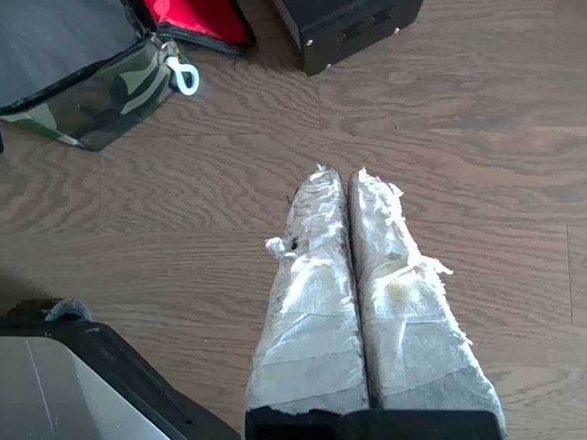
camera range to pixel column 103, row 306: 0.637 m
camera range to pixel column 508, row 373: 0.594 m
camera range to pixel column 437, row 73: 0.630 m
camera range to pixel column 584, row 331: 0.591 m
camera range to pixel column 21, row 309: 0.545 m
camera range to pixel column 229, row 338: 0.623 m
